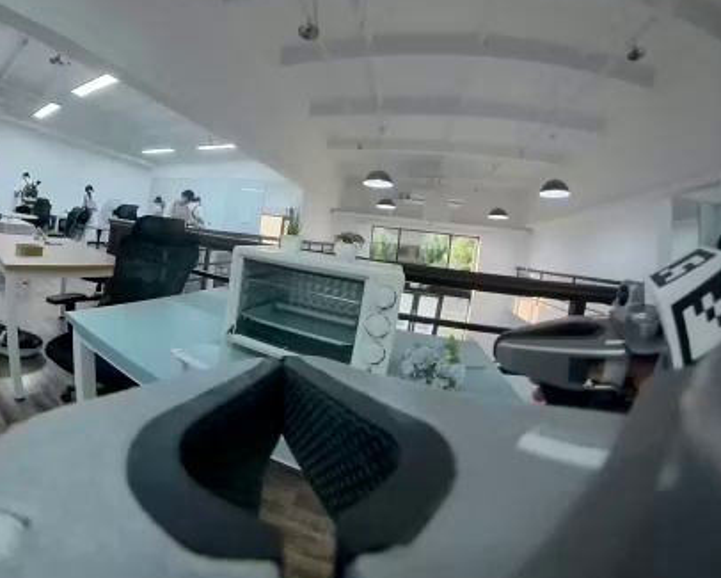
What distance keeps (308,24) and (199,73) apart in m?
1.194

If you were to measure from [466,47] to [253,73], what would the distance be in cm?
277.9

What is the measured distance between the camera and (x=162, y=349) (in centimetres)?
52.6

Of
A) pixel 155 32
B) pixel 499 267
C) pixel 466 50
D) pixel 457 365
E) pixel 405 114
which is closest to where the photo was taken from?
pixel 457 365

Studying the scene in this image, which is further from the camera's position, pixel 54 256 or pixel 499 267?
pixel 499 267

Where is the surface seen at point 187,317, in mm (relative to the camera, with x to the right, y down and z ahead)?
(-545, 115, 755)

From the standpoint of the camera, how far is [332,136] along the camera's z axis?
485.4 cm

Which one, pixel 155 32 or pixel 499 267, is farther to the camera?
pixel 499 267

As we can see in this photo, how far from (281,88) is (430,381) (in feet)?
14.237

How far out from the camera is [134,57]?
102.9cm

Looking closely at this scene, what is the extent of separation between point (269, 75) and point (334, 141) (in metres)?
2.242

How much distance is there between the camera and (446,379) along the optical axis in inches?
26.30

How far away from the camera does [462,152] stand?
4.747 m

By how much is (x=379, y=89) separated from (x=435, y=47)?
1213mm

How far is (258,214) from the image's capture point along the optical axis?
515.0cm

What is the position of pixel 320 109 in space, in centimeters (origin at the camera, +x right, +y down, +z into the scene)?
(-56.0, -312.1, 400.2)

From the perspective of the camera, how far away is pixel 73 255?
104.6 centimetres

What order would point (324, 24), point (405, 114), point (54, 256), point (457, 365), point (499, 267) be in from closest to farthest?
point (457, 365) < point (54, 256) < point (324, 24) < point (405, 114) < point (499, 267)

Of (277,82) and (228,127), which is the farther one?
(277,82)

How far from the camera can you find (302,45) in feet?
8.227

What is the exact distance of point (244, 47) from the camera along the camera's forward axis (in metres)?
2.125

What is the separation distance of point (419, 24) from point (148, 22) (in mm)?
2932

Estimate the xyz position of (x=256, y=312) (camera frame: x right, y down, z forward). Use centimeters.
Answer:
(-28.3, 7.2, 71.6)
